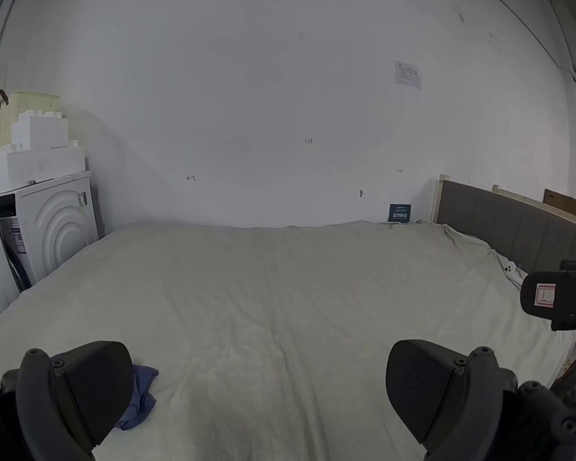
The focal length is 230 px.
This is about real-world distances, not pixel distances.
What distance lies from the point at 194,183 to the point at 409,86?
1474mm

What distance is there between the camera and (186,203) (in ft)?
3.971

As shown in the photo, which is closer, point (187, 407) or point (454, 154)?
point (187, 407)

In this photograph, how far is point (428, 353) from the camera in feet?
0.211

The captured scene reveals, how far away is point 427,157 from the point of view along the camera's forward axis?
4.449 ft

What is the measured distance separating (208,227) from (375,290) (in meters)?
0.875

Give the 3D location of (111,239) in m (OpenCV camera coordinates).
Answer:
(-0.846, 0.044, 0.895)

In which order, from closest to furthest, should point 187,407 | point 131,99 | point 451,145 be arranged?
1. point 187,407
2. point 131,99
3. point 451,145

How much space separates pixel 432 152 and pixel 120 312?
1.838 meters

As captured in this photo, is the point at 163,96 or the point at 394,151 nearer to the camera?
the point at 163,96

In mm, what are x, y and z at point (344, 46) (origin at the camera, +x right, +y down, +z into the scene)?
(370, -1069, 1063)

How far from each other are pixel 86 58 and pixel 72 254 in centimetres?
123.4

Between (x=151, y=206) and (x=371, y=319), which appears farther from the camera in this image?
(x=151, y=206)

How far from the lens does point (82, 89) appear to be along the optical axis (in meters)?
0.855

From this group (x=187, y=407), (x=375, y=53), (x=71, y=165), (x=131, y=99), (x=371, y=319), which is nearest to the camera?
(x=187, y=407)

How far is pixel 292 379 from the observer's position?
0.375m

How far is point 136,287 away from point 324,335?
54.7 cm

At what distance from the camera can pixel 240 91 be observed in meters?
1.070

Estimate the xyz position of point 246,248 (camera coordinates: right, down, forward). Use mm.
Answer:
(-170, 74, 932)

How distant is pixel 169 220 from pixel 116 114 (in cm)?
72.6

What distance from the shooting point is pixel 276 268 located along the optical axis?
0.780m

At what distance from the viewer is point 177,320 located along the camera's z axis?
1.597 feet

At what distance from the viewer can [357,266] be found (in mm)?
821
